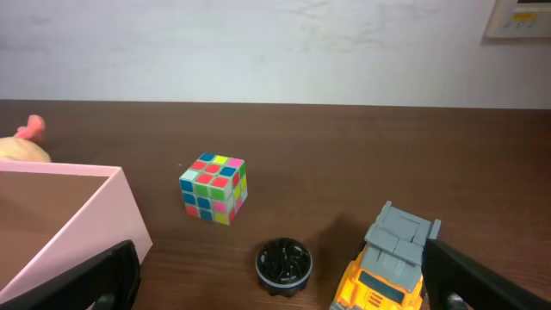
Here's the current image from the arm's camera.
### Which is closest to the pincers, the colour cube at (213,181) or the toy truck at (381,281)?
toy truck

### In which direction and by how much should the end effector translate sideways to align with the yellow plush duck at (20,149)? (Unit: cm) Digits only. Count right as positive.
-34.4

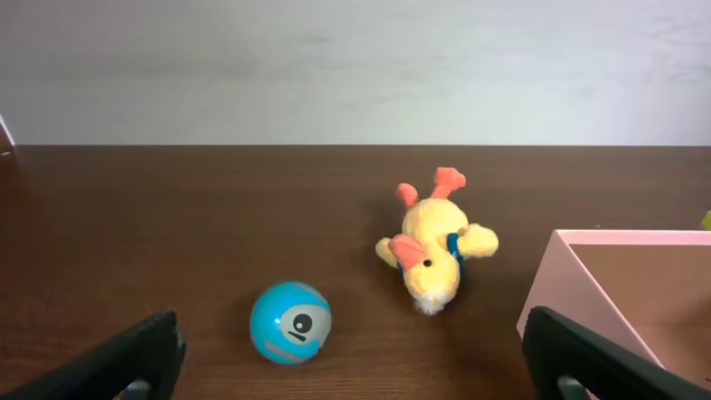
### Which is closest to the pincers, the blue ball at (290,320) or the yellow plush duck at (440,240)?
blue ball

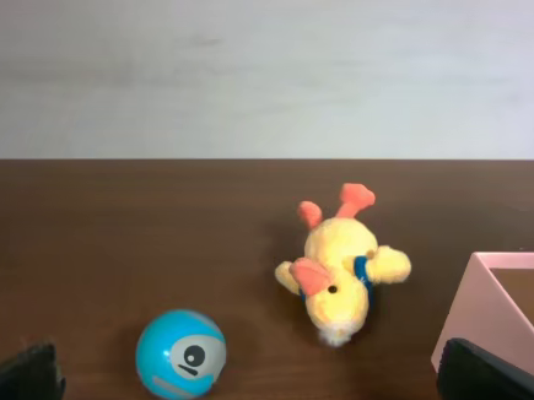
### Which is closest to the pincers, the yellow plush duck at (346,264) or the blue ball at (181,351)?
blue ball

